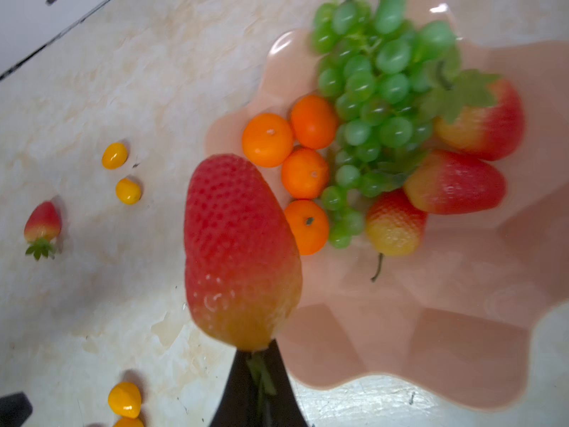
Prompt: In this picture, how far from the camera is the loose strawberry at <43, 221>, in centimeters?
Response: 28.8

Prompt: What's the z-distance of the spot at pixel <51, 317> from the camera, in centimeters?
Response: 29.6

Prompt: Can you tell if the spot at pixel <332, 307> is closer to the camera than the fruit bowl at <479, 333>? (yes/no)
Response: No

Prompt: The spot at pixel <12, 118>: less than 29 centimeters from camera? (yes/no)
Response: No

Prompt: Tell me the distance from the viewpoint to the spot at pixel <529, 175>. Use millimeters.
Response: 165

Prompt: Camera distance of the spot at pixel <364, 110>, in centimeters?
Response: 17.2

